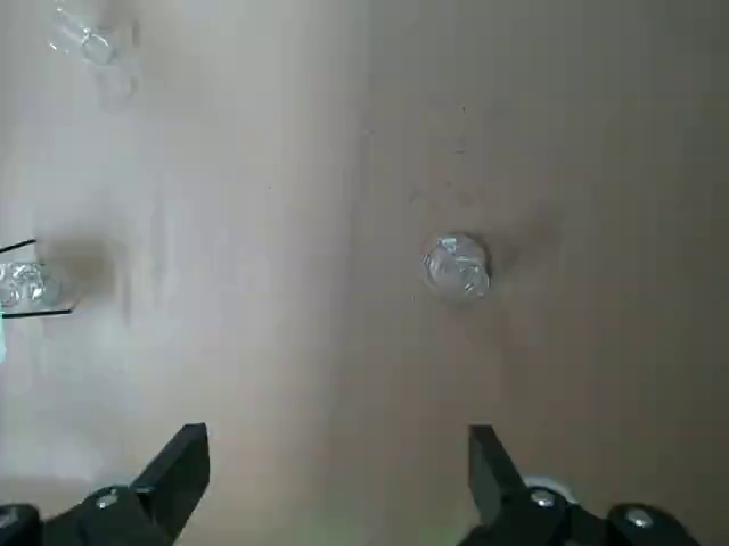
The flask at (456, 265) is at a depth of 599 mm.
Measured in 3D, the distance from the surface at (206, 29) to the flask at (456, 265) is 455 mm.
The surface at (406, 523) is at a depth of 652 mm.
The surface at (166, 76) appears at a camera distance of 584 mm.
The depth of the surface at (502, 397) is 620 mm.
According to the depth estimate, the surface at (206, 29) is 574 mm from the camera.
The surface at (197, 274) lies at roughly 618 mm from the camera.
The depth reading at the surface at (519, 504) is 94 mm.
